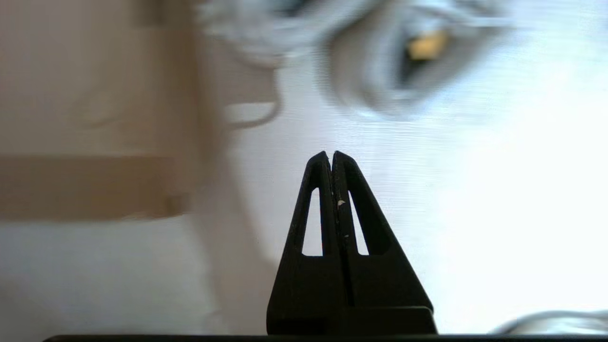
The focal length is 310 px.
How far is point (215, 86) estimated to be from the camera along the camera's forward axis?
312mm

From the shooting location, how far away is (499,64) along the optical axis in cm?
31.8

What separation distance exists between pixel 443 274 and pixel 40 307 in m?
0.593

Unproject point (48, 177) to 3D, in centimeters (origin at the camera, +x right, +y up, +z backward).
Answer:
(-29.3, -0.6, -34.3)

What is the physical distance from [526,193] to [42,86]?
1.858 ft

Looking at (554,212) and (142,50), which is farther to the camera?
(554,212)

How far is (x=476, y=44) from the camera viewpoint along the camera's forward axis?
308 mm

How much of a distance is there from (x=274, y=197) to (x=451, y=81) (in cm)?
23.8

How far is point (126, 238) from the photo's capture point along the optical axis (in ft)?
1.283

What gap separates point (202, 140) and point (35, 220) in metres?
0.237

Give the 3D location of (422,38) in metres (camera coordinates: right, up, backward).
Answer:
(0.116, 0.133, -0.302)

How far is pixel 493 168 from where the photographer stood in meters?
0.377

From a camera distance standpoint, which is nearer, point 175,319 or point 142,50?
point 142,50

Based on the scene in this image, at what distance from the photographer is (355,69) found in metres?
0.312

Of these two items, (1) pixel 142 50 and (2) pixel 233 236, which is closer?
(1) pixel 142 50

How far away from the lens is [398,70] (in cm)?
31.6

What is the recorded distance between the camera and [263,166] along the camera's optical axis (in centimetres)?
35.7
